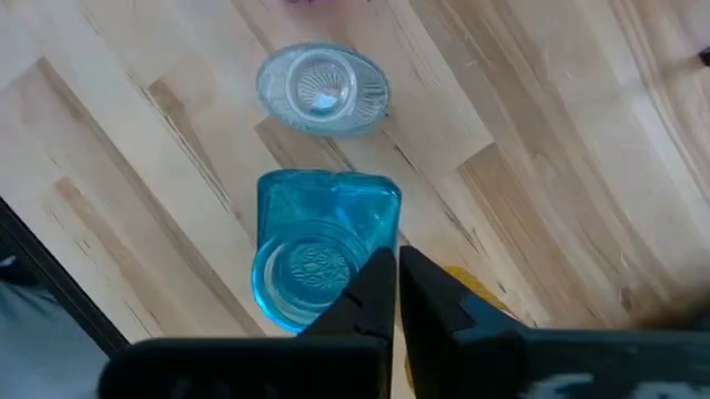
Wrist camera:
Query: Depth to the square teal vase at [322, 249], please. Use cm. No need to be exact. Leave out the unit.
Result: 16
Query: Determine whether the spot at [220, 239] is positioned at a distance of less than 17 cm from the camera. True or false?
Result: False.
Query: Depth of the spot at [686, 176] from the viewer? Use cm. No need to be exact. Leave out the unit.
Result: 25
